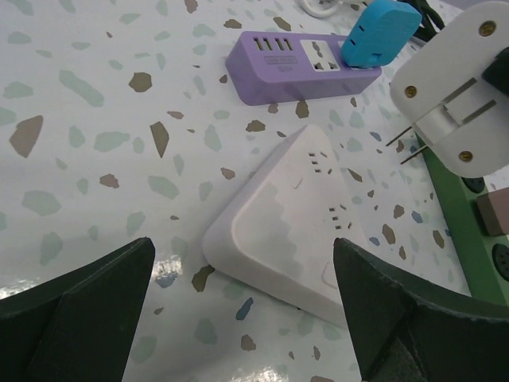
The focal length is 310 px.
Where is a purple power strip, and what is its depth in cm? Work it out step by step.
Pixel: (298, 60)
Edge pixels: (303, 33), (303, 99)
Span in the image = 99 - 33 = 66 px
Real span ≈ 5.7 cm
Depth = focal length × real span / span in the image = 310 × 5.7 / 66 = 26.8 cm
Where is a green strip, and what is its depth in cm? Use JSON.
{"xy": [461, 231], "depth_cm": 31.1}
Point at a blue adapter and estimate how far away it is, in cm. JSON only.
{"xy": [380, 32], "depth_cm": 25.8}
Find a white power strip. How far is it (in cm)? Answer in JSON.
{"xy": [290, 227], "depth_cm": 18.3}
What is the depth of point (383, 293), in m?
0.090
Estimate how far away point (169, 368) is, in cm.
16.5
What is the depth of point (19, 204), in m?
0.160
